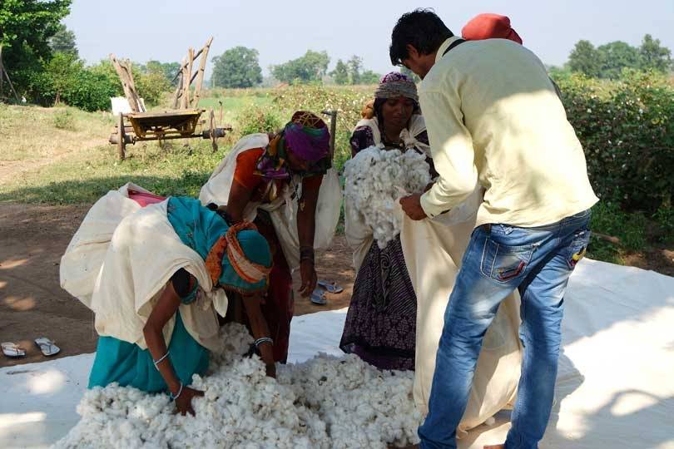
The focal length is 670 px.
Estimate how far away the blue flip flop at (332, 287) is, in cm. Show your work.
Edge pixels: (317, 284), (343, 288)
Real span ≈ 20.2 cm
Apparent span = √((343 - 317)² + (288 - 284)²) = 26 px
Depth = focal length · real span / apparent span = 670 · 20.2 / 26 = 520.5 cm
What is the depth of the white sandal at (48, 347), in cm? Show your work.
Edge pixels: (41, 337), (53, 356)
Real span ≈ 12.9 cm
Apparent span = √((53 - 41)² + (356 - 337)²) = 22 px
Depth = focal length · real span / apparent span = 670 · 12.9 / 22 = 392.9 cm
